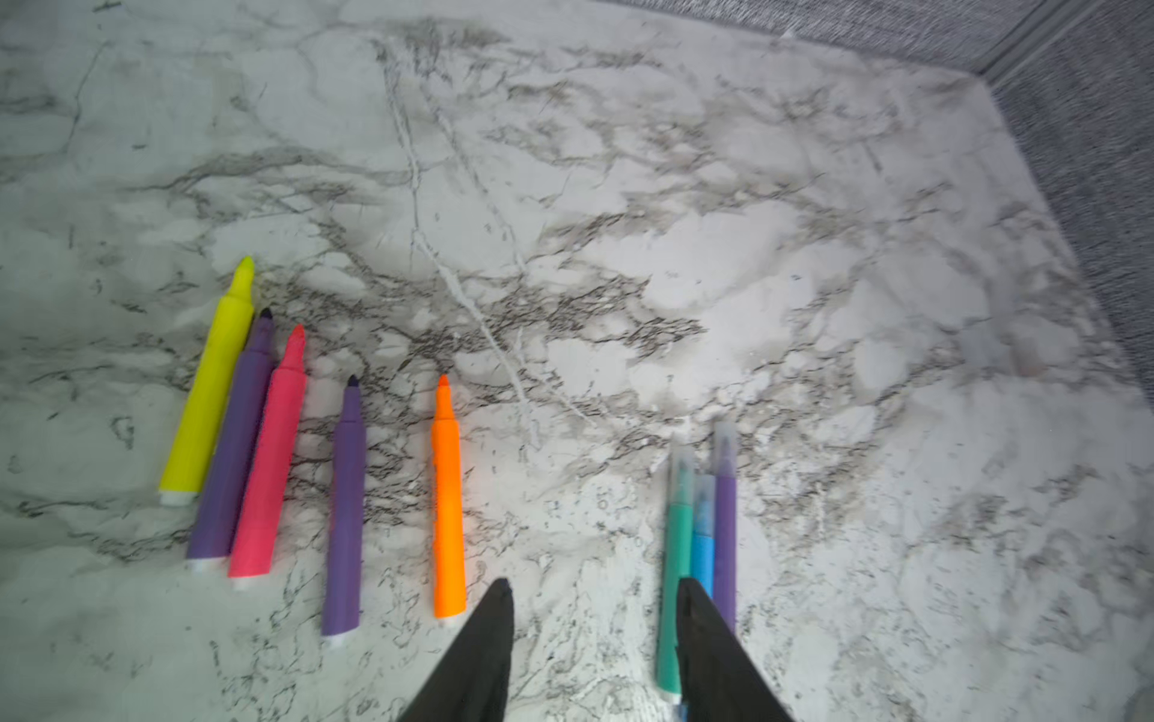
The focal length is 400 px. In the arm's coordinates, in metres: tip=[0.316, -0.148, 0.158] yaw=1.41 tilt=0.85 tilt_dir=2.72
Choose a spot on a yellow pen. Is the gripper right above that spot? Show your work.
Yellow pen: at (194, 442)
Going straight down, the gripper lands at: (517, 554)
Error right in the image: about -0.157 m
Error up in the image: about 0.050 m
Image right, in the arm's axes = (cos(yaw), sin(yaw)) = (cos(1.41), sin(1.41)) = (0.160, 0.987)
Image up, in the arm's axes = (-sin(yaw), cos(yaw)) = (-0.987, 0.160)
Move = error right * image right + error up * image up = -0.157 * (0.160, 0.987) + 0.050 * (-0.987, 0.160) = (-0.074, -0.147) m
New position = tip + move = (0.316, -0.148) + (-0.074, -0.147) = (0.242, -0.295) m
Length of the move = sqrt((-0.074)^2 + (-0.147)^2) = 0.165 m
Lined up (within 0.02 m)? 0.165 >= 0.02, so no
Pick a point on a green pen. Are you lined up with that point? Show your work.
Green pen: at (679, 527)
Going straight down, the gripper lands at: (517, 554)
Error right in the image: about 0.097 m
Error up in the image: about 0.014 m
Image right, in the arm's axes = (cos(yaw), sin(yaw)) = (cos(1.41), sin(1.41)) = (0.160, 0.987)
Image up, in the arm's axes = (-sin(yaw), cos(yaw)) = (-0.987, 0.160)
Move = error right * image right + error up * image up = 0.097 * (0.160, 0.987) + 0.014 * (-0.987, 0.160) = (0.002, 0.098) m
New position = tip + move = (0.316, -0.148) + (0.002, 0.098) = (0.318, -0.050) m
Length of the move = sqrt(0.002^2 + 0.098^2) = 0.098 m
Lined up (within 0.02 m)? 0.098 >= 0.02, so no
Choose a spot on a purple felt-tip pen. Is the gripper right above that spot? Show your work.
Purple felt-tip pen: at (210, 543)
Going straight down, the gripper lands at: (517, 554)
Error right in the image: about -0.139 m
Error up in the image: about 0.008 m
Image right, in the arm's axes = (cos(yaw), sin(yaw)) = (cos(1.41), sin(1.41)) = (0.160, 0.987)
Image up, in the arm's axes = (-sin(yaw), cos(yaw)) = (-0.987, 0.160)
Move = error right * image right + error up * image up = -0.139 * (0.160, 0.987) + 0.008 * (-0.987, 0.160) = (-0.030, -0.136) m
New position = tip + move = (0.316, -0.148) + (-0.030, -0.136) = (0.286, -0.284) m
Length of the move = sqrt((-0.030)^2 + (-0.136)^2) = 0.139 m
Lined up (within 0.02 m)? 0.139 >= 0.02, so no
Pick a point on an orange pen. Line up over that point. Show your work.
Orange pen: at (446, 432)
Going straight down, the gripper lands at: (517, 554)
Error right in the image: about -0.044 m
Error up in the image: about 0.060 m
Image right, in the arm's axes = (cos(yaw), sin(yaw)) = (cos(1.41), sin(1.41)) = (0.160, 0.987)
Image up, in the arm's axes = (-sin(yaw), cos(yaw)) = (-0.987, 0.160)
Move = error right * image right + error up * image up = -0.044 * (0.160, 0.987) + 0.060 * (-0.987, 0.160) = (-0.066, -0.034) m
New position = tip + move = (0.316, -0.148) + (-0.066, -0.034) = (0.250, -0.182) m
Length of the move = sqrt((-0.066)^2 + (-0.034)^2) = 0.074 m
Lined up before the move (within 0.02 m)? 0.074 >= 0.02, so no
